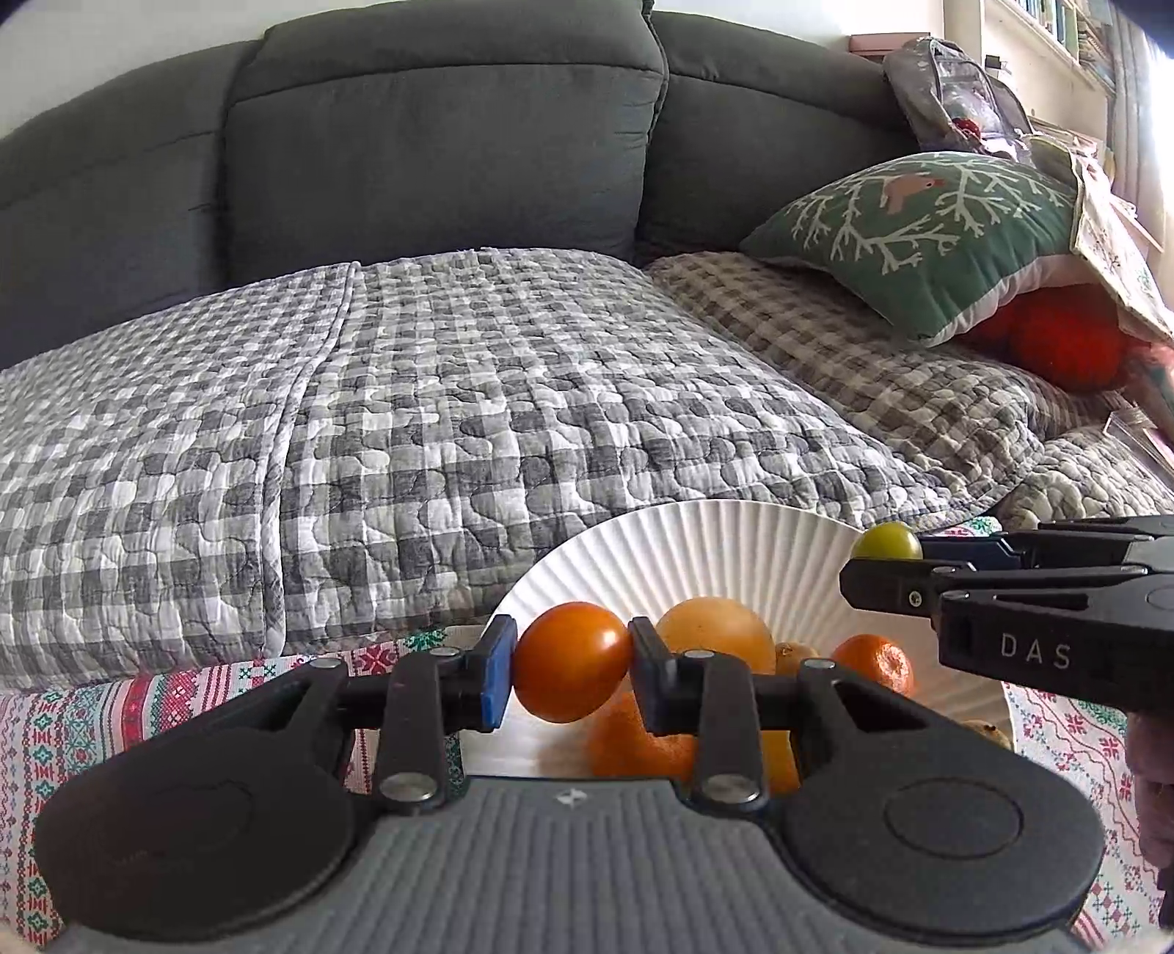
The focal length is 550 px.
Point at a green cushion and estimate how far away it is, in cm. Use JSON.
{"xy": [925, 235], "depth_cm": 34.3}
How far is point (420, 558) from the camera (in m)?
0.23
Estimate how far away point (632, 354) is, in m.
0.35
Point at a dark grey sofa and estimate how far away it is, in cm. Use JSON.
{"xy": [441, 140], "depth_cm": 53.5}
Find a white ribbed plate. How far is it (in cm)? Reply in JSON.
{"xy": [705, 547], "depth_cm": 24.1}
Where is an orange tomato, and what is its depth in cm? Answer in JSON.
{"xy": [571, 663], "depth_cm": 12.9}
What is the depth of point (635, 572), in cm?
23.1
